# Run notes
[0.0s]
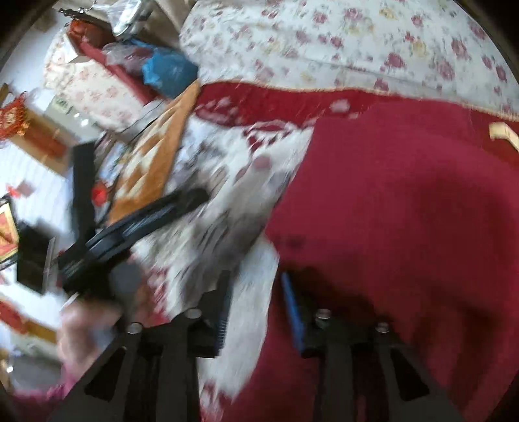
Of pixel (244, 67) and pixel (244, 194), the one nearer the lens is pixel (244, 194).
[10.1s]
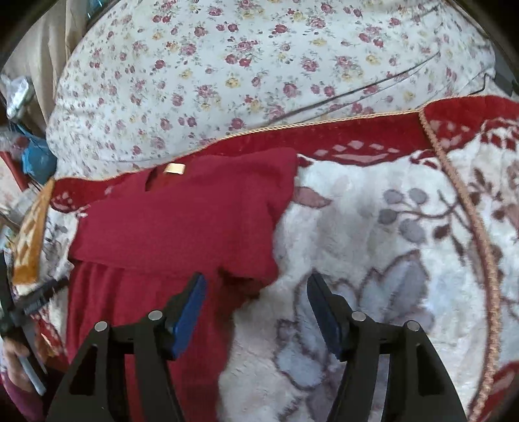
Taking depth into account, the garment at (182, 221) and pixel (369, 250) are 19cm apart.
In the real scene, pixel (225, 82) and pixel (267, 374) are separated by 41cm, point to point.
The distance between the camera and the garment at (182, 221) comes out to 22cm.
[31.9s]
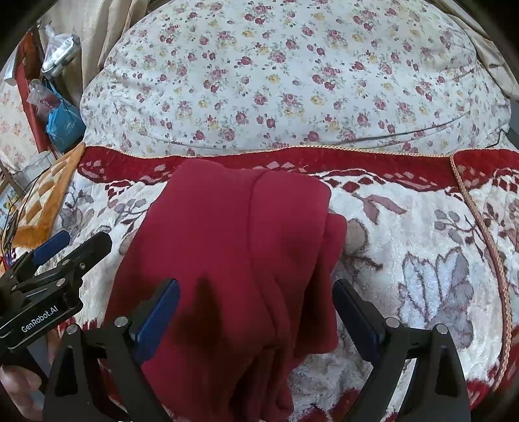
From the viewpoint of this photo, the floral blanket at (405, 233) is 19cm away.
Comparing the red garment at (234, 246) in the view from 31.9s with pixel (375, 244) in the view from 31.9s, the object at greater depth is pixel (375, 244) in the view from 31.9s.
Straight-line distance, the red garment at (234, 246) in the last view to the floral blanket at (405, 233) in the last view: 20cm.
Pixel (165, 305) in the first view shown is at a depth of 24cm.
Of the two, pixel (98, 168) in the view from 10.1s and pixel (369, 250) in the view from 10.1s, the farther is pixel (98, 168) in the view from 10.1s.
